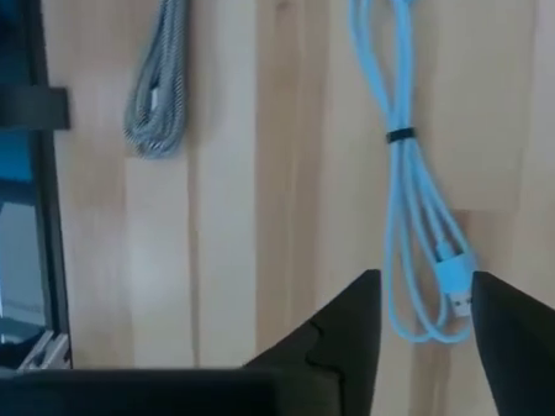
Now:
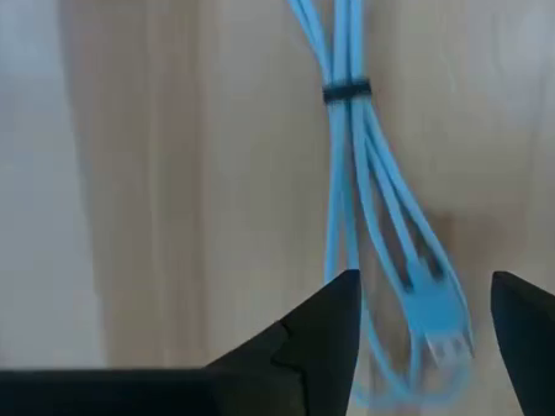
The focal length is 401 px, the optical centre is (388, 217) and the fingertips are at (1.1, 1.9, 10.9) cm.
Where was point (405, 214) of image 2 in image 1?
[438, 215]
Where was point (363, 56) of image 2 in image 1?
[410, 112]
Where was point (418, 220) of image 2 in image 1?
[446, 219]
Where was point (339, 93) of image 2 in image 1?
[396, 136]
